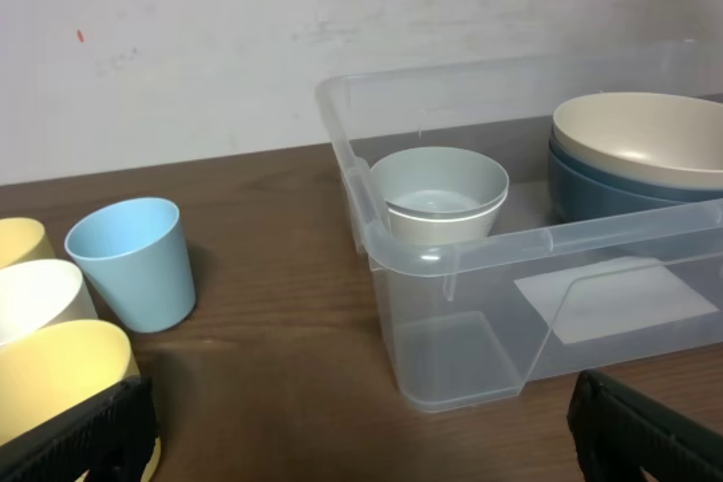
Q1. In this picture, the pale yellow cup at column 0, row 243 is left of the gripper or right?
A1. left

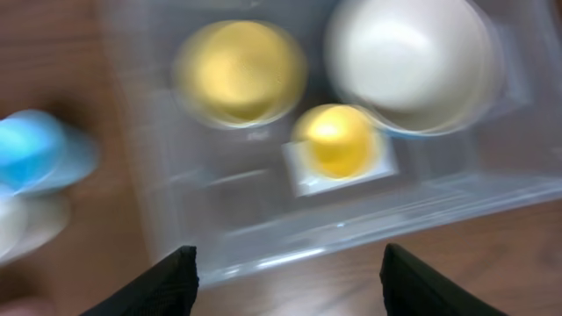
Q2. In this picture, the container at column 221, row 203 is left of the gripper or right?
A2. left

